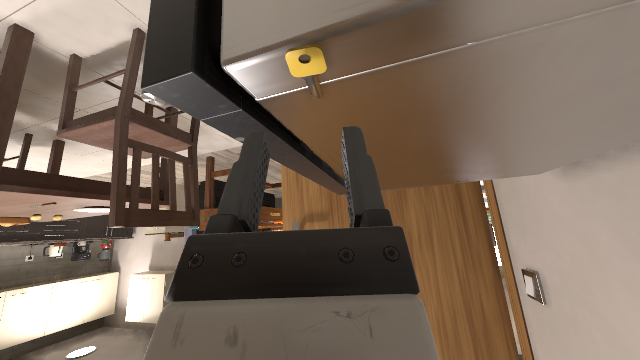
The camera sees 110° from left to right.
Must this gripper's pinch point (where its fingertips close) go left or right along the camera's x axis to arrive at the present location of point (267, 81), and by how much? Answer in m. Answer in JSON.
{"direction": "left", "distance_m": 0.026}

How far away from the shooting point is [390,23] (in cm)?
11.3

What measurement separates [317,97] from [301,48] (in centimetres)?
4.8

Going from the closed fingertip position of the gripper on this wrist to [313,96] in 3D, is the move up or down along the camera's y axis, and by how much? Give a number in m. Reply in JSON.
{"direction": "up", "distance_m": 0.039}

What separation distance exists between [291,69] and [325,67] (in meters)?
0.021

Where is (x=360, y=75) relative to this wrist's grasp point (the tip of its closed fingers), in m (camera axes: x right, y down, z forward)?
(0.036, -0.047, 0.022)

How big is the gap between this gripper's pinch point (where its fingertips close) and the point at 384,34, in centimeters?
7.0

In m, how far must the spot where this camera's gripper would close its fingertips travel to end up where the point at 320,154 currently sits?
0.175

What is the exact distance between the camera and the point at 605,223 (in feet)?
1.453

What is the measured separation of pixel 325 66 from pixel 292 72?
2.1 cm

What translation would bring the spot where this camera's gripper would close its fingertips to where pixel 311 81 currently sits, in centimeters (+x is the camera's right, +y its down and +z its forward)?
(0.3, -4.3, 2.1)

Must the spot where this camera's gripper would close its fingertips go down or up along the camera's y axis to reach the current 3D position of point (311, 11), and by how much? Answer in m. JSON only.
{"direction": "up", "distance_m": 0.068}

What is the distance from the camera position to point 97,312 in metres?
3.948

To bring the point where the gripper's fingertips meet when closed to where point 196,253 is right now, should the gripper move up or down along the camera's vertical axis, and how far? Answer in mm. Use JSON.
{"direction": "down", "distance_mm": 45}

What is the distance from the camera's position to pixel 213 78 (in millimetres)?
159

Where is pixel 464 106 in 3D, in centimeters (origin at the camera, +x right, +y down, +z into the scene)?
(12.8, -6.5, 20.0)

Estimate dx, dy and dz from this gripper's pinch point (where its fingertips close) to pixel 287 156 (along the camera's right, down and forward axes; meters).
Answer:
(-0.037, -0.010, 0.185)

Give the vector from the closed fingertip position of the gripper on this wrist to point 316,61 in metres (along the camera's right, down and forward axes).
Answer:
(0.007, -0.047, 0.004)

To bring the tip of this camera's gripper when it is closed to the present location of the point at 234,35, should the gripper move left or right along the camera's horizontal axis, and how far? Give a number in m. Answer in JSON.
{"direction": "left", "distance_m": 0.043}

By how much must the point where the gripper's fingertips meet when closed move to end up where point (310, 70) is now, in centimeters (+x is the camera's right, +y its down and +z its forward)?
(0.3, -4.5, 1.1)
